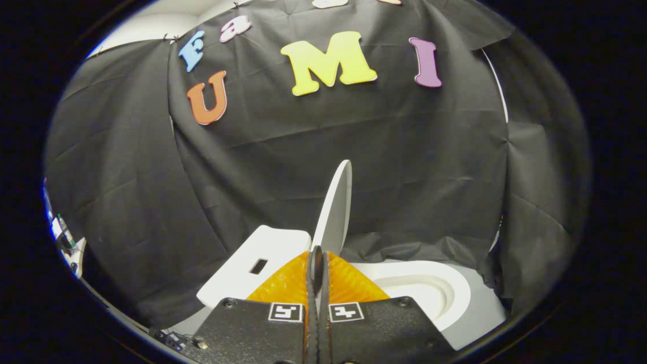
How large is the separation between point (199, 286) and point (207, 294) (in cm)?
106.0

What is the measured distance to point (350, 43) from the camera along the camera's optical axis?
1.972 feet

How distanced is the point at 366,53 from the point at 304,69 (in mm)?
306

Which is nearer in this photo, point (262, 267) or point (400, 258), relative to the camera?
point (262, 267)

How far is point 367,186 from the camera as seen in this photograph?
3.111ft

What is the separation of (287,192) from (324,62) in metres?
0.82

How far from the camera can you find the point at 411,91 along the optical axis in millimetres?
678

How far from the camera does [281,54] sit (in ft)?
2.25

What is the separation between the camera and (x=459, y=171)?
2.548 feet

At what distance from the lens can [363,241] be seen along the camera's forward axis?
1132 millimetres

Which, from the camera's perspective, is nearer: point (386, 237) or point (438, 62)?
point (438, 62)

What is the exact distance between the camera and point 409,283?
45.0 centimetres

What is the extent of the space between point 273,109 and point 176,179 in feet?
2.51

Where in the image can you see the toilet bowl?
[435,291]

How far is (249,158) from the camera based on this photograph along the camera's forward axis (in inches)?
39.13

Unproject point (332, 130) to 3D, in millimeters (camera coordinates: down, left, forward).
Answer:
(-276, -43, 844)

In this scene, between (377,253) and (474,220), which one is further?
(377,253)

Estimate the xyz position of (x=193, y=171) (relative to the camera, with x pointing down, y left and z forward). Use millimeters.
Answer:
(-73, 844, 985)
